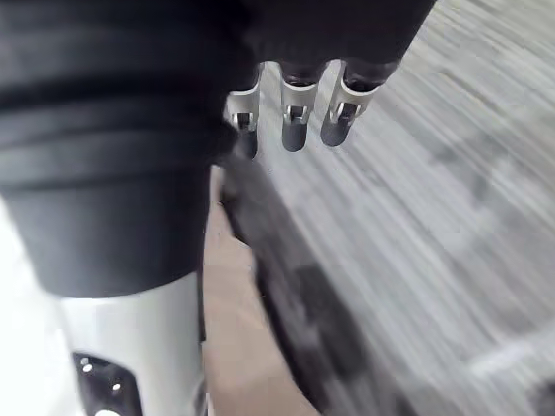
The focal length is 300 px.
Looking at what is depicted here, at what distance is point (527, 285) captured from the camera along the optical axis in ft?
1.48

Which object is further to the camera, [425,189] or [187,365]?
[425,189]

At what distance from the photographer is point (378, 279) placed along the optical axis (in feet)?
1.93

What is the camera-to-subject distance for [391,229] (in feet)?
1.98

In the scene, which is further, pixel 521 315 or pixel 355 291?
pixel 355 291

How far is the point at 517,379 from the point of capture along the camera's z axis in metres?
0.42

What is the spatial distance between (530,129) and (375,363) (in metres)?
0.47

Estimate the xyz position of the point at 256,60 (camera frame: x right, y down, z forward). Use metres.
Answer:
(-0.005, -0.035, 0.074)

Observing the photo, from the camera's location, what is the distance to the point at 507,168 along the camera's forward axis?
522mm

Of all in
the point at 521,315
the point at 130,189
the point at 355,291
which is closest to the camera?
the point at 130,189

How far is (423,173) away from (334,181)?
7.72 inches

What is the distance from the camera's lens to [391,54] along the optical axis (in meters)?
0.10

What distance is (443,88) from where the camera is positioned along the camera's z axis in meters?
0.64

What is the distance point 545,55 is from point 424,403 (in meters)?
0.61

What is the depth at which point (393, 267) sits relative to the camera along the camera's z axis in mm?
578

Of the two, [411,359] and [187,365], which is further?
[411,359]

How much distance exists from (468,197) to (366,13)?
55.6cm

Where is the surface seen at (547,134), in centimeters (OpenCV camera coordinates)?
(42.4, -11.4, 50.4)

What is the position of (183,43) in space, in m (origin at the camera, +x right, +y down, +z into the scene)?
(-0.017, -0.029, 0.054)

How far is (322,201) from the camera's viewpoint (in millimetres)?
741

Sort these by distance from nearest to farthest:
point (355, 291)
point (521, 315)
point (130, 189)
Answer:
point (130, 189) → point (521, 315) → point (355, 291)

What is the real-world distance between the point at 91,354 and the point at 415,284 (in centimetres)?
56.8

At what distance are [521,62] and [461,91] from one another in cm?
9.6
